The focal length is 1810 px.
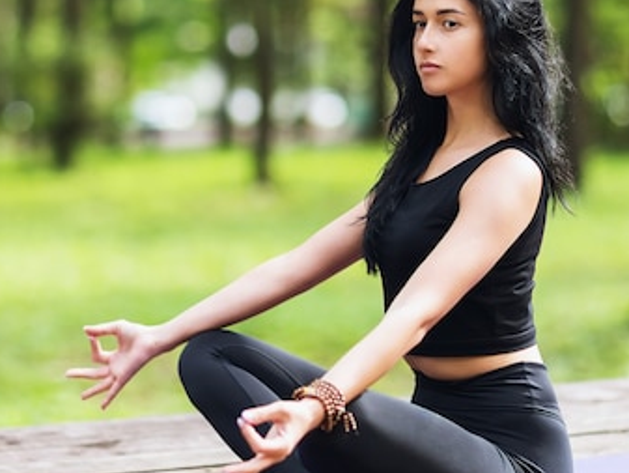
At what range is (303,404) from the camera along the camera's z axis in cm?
346

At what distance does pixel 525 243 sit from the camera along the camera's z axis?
3941 millimetres

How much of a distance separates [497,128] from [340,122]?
1652 inches

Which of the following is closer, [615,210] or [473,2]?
[473,2]

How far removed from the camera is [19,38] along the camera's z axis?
23777 millimetres

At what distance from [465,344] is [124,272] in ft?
35.6

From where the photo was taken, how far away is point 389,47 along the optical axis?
406cm

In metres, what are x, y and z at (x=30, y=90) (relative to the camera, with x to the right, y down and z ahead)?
(-3.80, -1.95, 24.16)

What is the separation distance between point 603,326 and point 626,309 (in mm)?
671

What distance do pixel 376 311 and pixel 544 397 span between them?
836cm

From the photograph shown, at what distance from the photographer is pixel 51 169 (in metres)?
25.1

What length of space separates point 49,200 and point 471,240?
1785cm

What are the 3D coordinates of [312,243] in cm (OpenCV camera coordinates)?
(0, 2, 422)

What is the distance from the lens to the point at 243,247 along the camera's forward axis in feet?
53.1

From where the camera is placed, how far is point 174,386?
32.9 ft

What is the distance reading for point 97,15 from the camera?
1334 inches

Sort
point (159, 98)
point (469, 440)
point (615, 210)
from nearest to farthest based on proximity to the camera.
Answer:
point (469, 440) < point (615, 210) < point (159, 98)

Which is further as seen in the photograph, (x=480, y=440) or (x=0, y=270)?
(x=0, y=270)

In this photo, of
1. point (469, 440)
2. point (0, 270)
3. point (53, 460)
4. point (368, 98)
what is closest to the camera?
point (469, 440)

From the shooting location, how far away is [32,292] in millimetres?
13447

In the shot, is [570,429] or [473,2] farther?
[570,429]

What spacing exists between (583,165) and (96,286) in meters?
7.00

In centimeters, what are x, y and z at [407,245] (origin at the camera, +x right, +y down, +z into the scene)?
(20, 2, 396)
